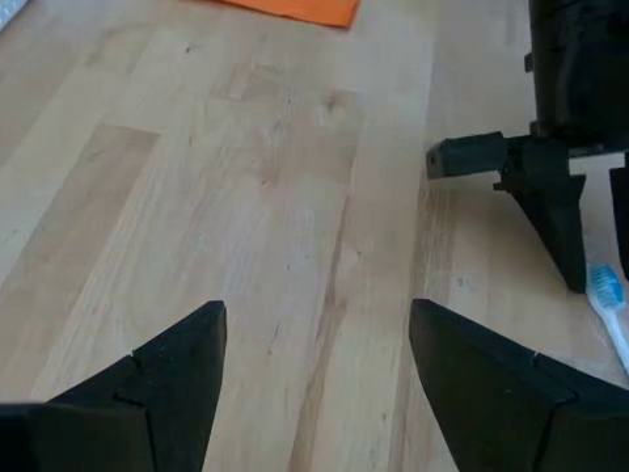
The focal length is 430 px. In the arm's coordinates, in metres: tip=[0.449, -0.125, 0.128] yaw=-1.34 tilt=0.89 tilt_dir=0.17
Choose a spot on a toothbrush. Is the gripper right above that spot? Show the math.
Toothbrush: at (606, 290)
Going straight down, the gripper lands at: (279, 405)
Offset right in the image ~ 0.188 m
Offset up in the image ~ 0.060 m
Image right, in the arm's axes = (cos(yaw), sin(yaw)) = (cos(-1.34), sin(-1.34)) = (0.229, -0.973)
Image up, in the arm's axes = (-sin(yaw), cos(yaw)) = (0.973, 0.229)
Move = offset right * image right + offset up * image up = 0.188 * (0.229, -0.973) + 0.060 * (0.973, 0.229) = (0.101, -0.169) m
Goal = tip + move = (0.449, -0.125) + (0.101, -0.169) = (0.550, -0.294) m
Distance to move = sqrt(0.101**2 + (-0.169)**2) = 0.197 m
Lined up (within 0.02 m)? 0.197 >= 0.02, so no
